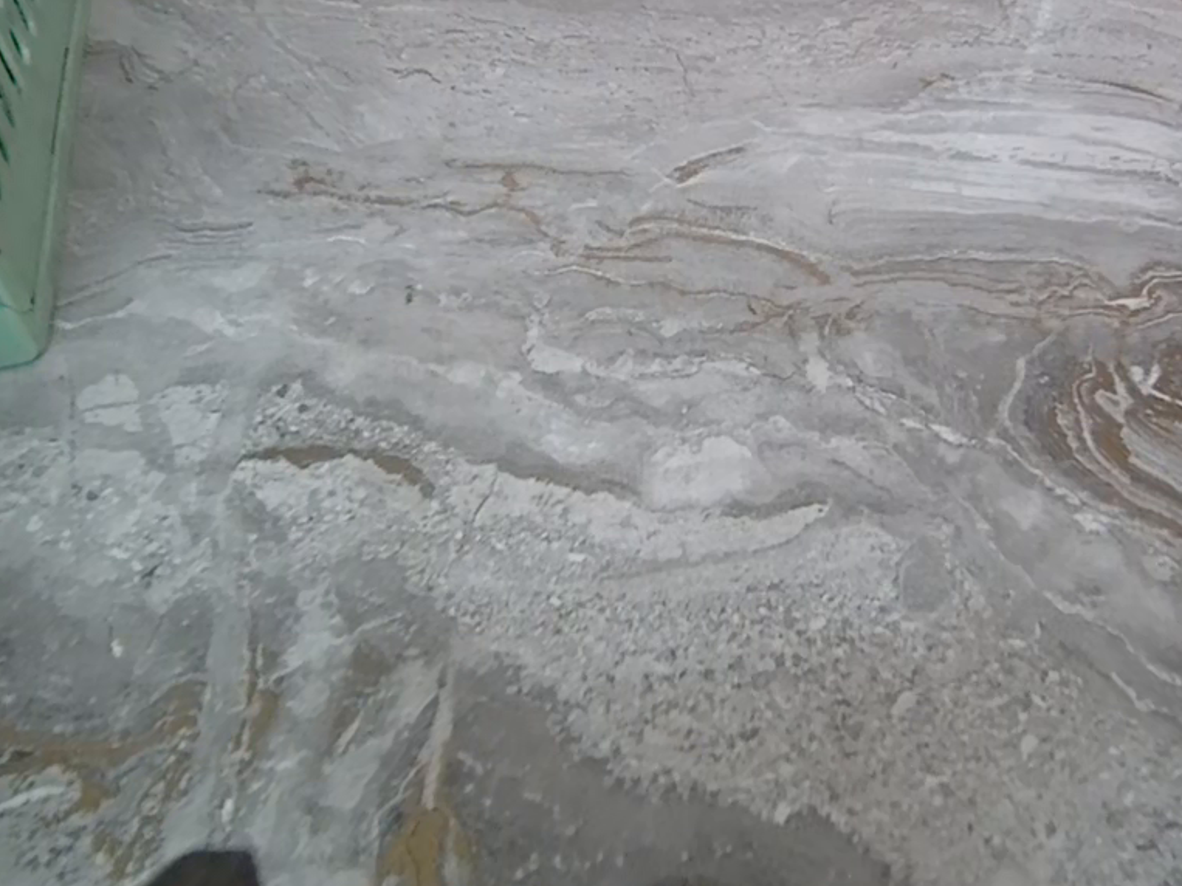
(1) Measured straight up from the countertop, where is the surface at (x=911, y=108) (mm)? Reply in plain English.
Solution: Its height is 0 millimetres.
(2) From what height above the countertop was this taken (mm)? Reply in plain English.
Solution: It's 182 millimetres up.
